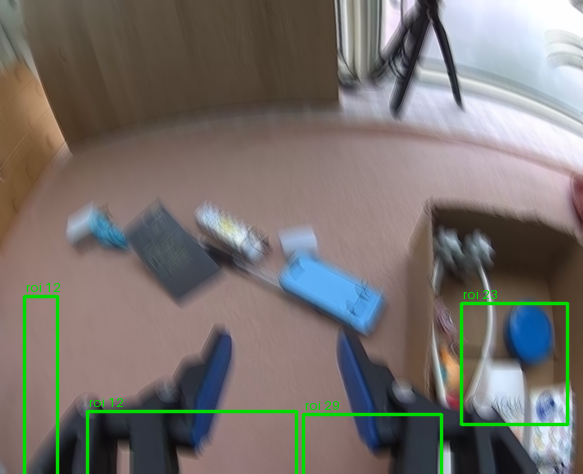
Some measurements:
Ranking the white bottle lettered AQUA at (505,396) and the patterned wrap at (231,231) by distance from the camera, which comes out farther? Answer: the patterned wrap
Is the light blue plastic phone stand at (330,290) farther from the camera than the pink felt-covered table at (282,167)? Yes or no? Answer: no
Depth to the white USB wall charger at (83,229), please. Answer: 0.263 m
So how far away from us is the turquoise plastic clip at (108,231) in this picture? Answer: 0.256 m
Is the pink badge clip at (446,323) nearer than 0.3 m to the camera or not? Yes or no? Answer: yes
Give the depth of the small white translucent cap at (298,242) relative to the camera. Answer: 0.231 m
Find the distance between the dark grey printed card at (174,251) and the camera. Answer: 0.238 m
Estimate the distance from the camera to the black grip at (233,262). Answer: 0.233 m
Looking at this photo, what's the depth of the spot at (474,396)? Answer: 0.127 m
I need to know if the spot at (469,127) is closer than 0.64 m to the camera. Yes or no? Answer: yes
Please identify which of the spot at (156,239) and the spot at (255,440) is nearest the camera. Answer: the spot at (255,440)
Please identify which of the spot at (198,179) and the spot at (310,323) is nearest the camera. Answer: the spot at (310,323)
